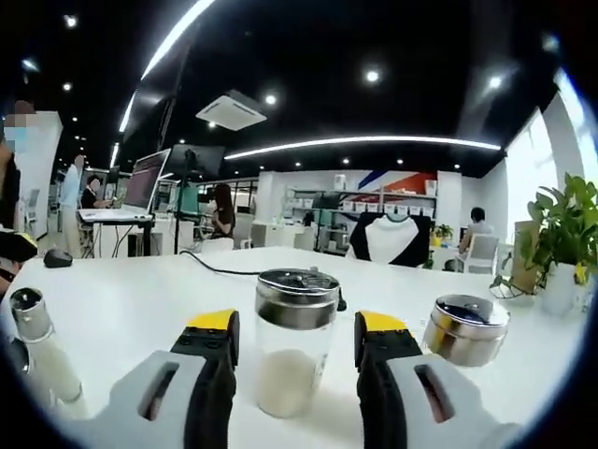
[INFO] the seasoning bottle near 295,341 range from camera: 0.1 meters
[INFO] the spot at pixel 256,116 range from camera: 2.8 meters
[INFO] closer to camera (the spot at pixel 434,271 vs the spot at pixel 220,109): The spot at pixel 434,271
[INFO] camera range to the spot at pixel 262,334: 0.1 meters
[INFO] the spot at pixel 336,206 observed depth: 3.6 meters
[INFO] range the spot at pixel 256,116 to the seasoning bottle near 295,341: 3.3 meters
